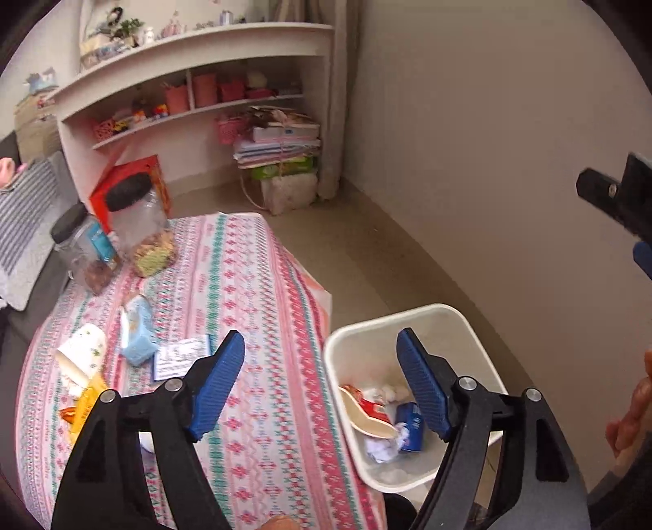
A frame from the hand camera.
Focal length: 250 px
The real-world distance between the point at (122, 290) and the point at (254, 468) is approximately 38.3 cm.
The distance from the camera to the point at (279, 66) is 83.6 cm.
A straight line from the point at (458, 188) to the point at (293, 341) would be 54.6 cm long.
